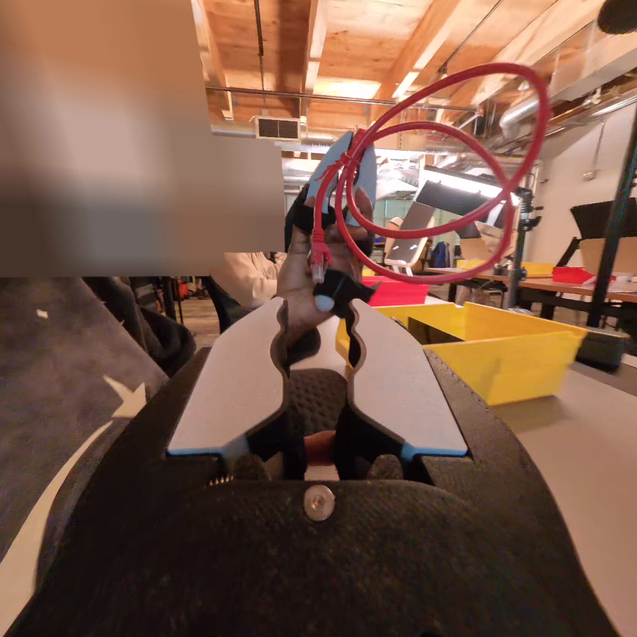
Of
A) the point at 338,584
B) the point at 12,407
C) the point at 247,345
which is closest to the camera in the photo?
the point at 338,584

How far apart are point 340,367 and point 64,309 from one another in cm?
37.6

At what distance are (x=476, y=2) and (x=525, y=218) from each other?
3.731 meters

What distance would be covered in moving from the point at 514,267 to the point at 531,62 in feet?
13.135

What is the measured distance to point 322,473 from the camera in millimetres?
255

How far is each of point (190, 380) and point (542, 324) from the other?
505 mm

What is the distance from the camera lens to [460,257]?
169.76 inches

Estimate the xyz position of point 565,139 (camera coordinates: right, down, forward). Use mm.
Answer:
(4138, -2994, 4471)

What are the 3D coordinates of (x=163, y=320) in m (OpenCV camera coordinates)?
(-0.206, 0.002, 0.355)

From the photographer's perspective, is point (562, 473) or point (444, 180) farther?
point (444, 180)

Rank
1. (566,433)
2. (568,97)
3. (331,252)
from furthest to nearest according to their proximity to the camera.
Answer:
1. (568,97)
2. (566,433)
3. (331,252)

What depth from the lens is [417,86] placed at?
4.143 m

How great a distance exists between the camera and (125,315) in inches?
11.12

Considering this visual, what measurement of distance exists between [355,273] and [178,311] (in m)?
3.112

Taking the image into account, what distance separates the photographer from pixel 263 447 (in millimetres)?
70

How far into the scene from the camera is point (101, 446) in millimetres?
166

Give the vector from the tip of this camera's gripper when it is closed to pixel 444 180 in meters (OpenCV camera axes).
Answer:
(0.387, -0.415, 0.676)

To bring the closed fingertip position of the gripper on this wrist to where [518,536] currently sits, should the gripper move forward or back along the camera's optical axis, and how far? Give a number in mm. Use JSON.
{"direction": "back", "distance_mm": 96}

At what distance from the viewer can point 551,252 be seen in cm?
465.7

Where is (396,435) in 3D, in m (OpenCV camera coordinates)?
(0.019, 0.029, 0.066)

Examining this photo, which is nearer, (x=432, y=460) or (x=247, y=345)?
(x=432, y=460)

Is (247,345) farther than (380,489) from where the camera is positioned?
Yes

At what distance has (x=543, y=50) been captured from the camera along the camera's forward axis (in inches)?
114.83

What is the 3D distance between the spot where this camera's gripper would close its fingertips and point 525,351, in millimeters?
331

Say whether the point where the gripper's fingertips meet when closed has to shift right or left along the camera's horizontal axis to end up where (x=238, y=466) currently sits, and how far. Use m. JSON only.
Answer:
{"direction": "left", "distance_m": 0.017}

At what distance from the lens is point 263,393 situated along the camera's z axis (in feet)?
0.250

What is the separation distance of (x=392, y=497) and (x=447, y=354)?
29.8cm
